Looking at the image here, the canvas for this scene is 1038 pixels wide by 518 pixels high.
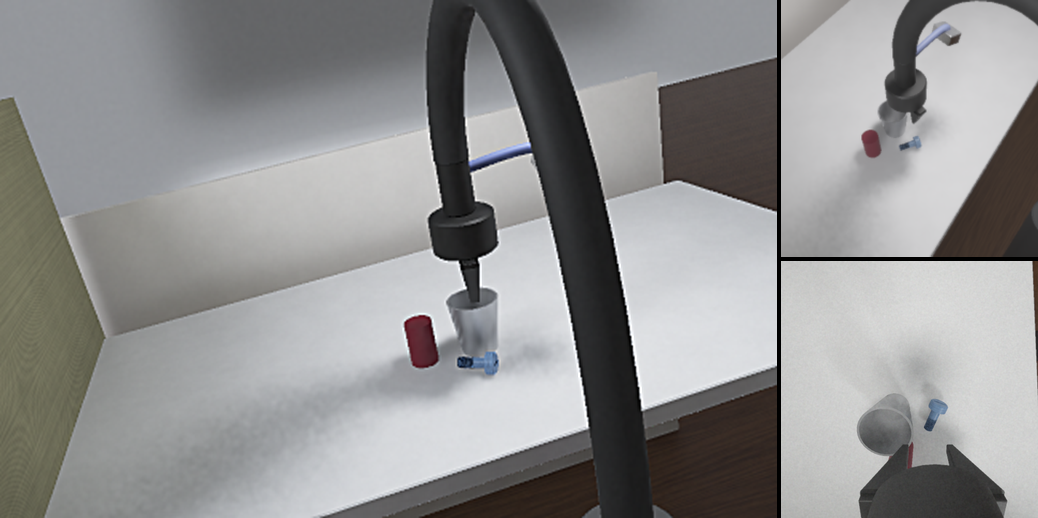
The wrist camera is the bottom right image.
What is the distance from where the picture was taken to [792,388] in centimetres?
28.4

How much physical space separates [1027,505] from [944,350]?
1.247 feet

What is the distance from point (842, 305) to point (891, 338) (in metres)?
0.082

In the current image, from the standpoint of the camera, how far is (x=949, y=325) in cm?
23.2

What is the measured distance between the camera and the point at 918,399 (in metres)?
0.272

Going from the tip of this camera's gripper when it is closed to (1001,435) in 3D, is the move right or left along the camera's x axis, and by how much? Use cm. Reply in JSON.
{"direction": "right", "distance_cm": 15.0}

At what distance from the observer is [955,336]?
0.236 m

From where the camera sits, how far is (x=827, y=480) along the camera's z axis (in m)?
0.345

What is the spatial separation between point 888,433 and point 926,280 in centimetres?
22.9

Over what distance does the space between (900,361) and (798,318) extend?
0.535 ft

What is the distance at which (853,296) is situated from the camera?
23.2cm

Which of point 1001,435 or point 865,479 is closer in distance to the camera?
point 1001,435

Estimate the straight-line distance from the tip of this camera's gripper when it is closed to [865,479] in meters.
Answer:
0.234

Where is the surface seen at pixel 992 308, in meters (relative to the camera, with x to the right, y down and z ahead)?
(0.119, -0.116, 0.220)

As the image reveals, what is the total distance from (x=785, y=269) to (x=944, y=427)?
334mm

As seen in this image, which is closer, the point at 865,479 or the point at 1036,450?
the point at 1036,450

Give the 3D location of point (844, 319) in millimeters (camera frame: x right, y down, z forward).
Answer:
(-95, -104, 242)

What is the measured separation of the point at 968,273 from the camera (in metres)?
0.210

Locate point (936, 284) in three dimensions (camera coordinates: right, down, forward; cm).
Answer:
(3.8, -14.5, 21.8)

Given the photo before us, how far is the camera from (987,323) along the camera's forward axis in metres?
0.227

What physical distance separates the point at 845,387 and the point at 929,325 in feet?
0.558

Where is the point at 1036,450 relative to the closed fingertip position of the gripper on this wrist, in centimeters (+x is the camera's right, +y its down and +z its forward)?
(22.0, 5.1, 11.4)

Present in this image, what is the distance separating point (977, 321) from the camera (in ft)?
0.745
